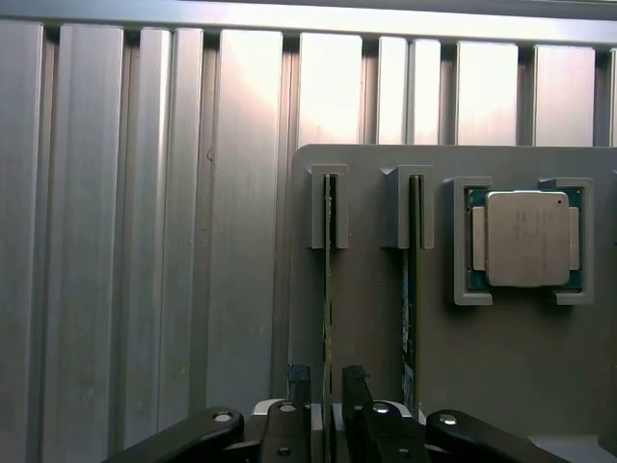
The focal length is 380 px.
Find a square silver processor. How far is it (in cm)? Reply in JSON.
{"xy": [527, 222], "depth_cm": 16.8}
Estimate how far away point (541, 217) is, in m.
0.17
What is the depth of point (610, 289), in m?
0.18
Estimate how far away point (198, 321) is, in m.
0.19
